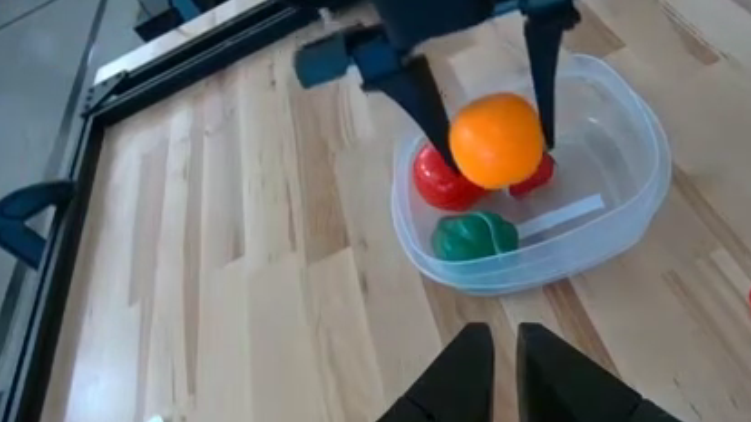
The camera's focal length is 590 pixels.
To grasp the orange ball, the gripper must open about 0.05 metres.
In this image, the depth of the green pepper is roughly 0.36 metres.
